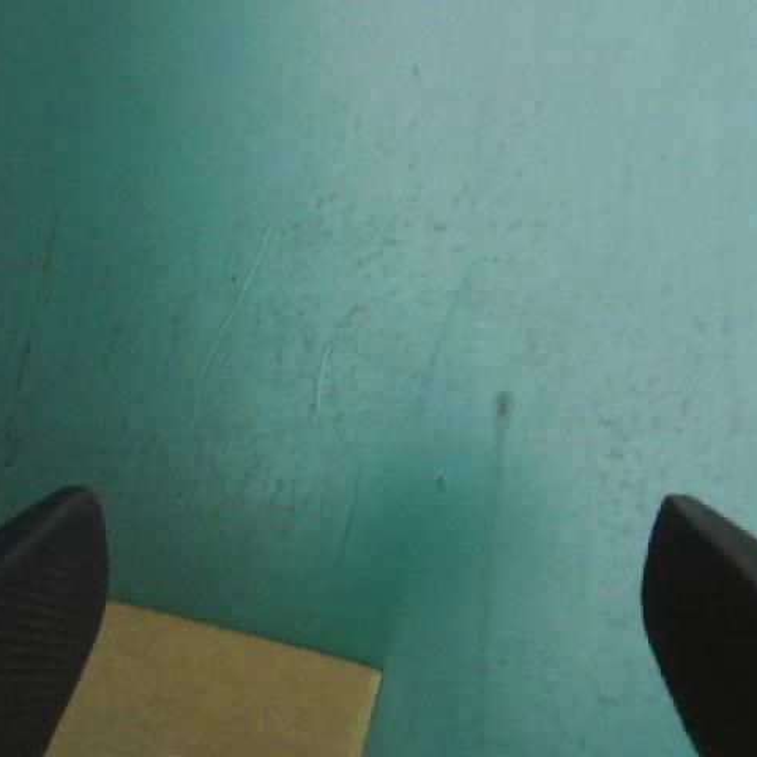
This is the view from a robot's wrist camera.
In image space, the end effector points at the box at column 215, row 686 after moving down.
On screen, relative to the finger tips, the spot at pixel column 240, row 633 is lower.
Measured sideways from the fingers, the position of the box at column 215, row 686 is 5.9 centimetres left.
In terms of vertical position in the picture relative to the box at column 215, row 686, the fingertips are further up.
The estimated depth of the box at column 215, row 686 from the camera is 29.1 centimetres.
